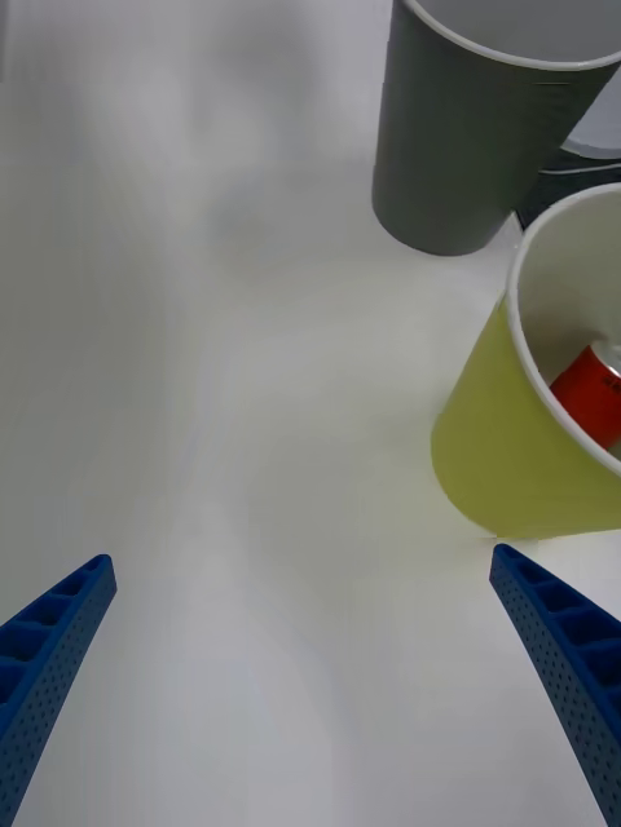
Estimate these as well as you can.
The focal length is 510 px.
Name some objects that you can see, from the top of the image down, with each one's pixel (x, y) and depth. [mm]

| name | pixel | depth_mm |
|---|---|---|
| gray cup | [478, 94] | 383 |
| yellow-green cup | [506, 452] | 323 |

